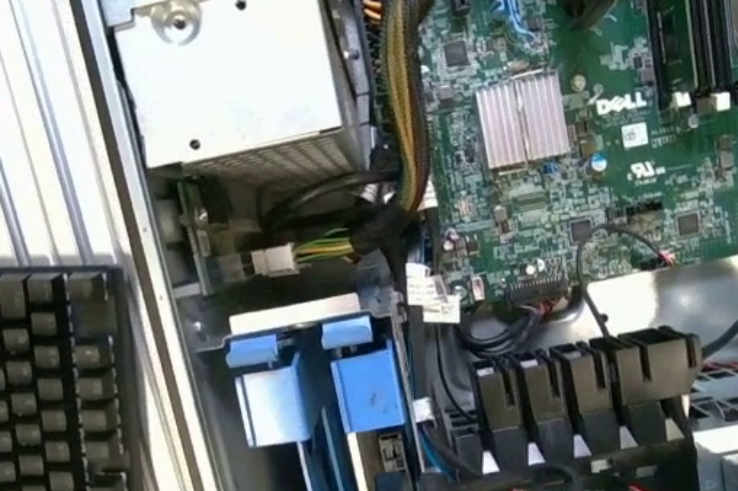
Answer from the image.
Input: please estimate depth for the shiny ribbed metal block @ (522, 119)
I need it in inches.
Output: 12.0
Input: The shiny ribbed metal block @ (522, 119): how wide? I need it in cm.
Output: 4.3
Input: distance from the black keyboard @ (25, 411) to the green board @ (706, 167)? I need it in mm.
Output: 416
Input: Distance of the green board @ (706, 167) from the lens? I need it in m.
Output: 0.312
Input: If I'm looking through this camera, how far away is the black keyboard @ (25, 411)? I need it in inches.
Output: 13.3
